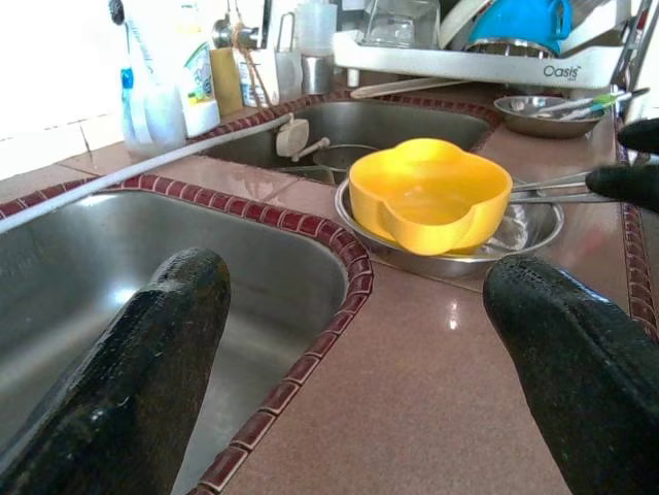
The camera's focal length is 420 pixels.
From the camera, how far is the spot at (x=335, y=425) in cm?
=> 18.7 cm.
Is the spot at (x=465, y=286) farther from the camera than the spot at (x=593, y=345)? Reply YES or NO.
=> YES.
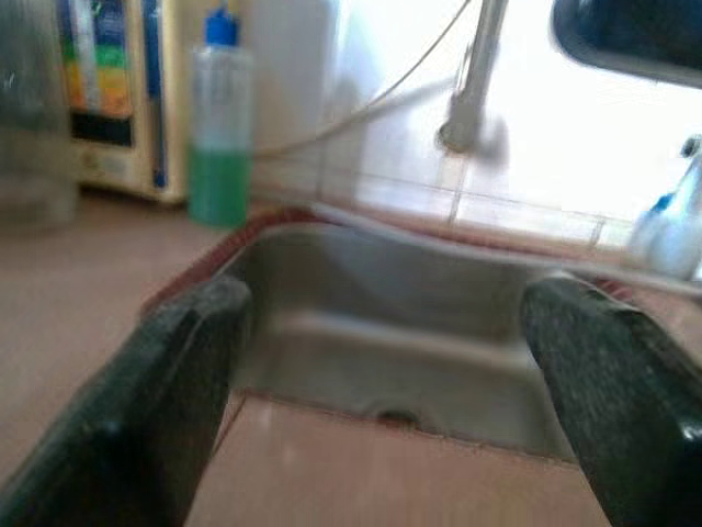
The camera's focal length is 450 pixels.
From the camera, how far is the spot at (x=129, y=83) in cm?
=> 41.5 cm.
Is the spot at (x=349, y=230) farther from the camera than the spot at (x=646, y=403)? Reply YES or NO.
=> YES.
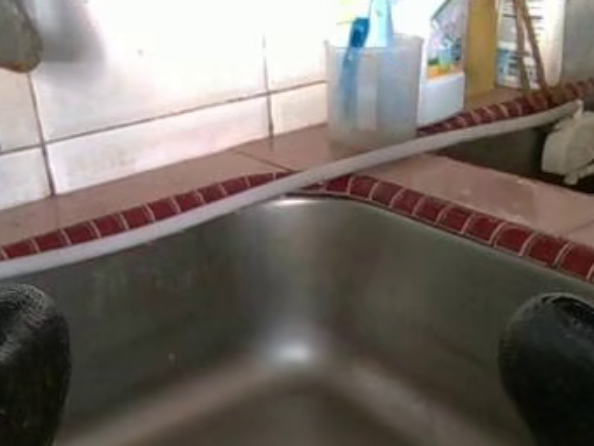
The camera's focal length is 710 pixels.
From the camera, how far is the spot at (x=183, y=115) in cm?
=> 53.3 cm.
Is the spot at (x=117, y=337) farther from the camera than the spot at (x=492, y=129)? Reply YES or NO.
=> NO.
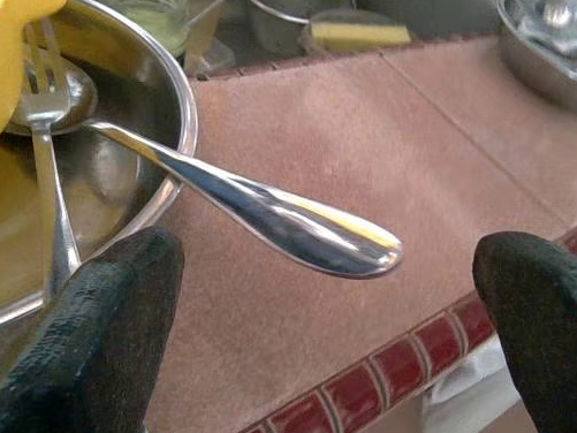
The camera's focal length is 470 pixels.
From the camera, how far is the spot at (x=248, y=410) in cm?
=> 13.4 cm.
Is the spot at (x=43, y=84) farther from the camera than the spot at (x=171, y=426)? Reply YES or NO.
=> YES.
